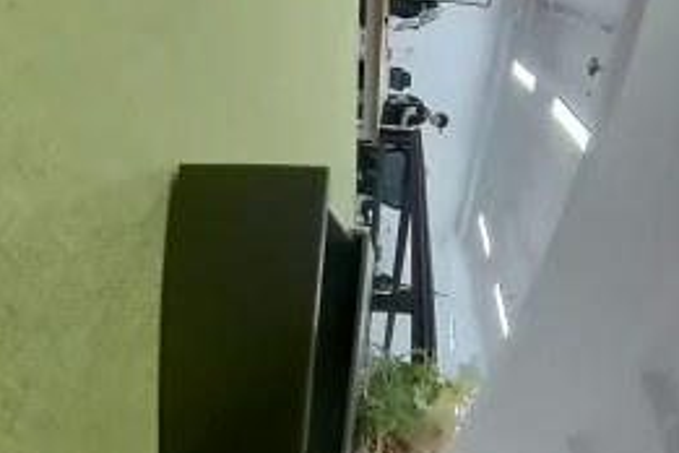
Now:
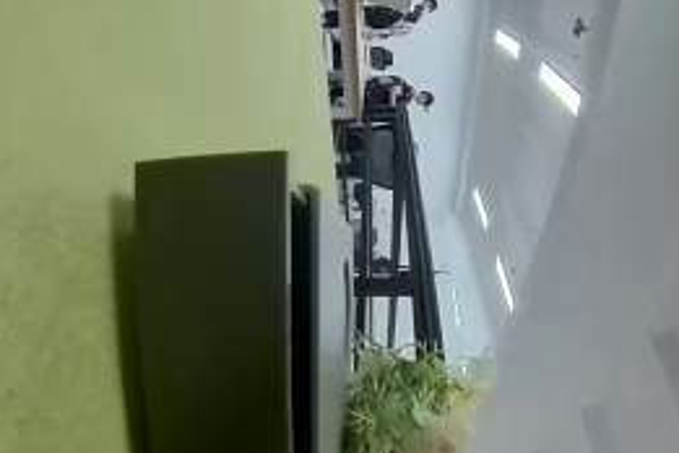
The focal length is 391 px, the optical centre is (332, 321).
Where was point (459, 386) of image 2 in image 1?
[450, 385]
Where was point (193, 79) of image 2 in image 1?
[285, 144]
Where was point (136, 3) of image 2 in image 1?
[265, 99]
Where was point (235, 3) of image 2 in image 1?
[308, 77]
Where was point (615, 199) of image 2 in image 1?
[614, 236]
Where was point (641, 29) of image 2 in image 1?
[651, 75]
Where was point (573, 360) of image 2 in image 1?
[563, 390]
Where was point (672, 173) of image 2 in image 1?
[671, 215]
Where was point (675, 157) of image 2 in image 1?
[675, 200]
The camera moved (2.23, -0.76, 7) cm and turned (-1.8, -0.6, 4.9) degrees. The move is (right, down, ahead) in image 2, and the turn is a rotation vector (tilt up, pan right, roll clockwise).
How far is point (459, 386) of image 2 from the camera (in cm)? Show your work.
Same point in image 1: (450, 385)
Lens distortion: small
Corrected for the turn = (450, 385) rotated by (1.8, 0.6, -4.9) degrees = (458, 362)
Disparity in y = 362 − 386 = -24 px
Pixels from centre = 362 − 321 = 41 px
Depth = (focal length × move down − pixels from centre × move ahead) ÷ disparity = (391 × (-0.76) − 41 × 7) ÷ (-24) = (-297.16 − 287) ÷ (-24) = -584.16 ÷ (-24) = 24.3 cm
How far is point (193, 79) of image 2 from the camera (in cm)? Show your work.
Same point in image 1: (285, 144)
Lens distortion: too large to triangulate
Depth by eye ≈ 13.8 cm
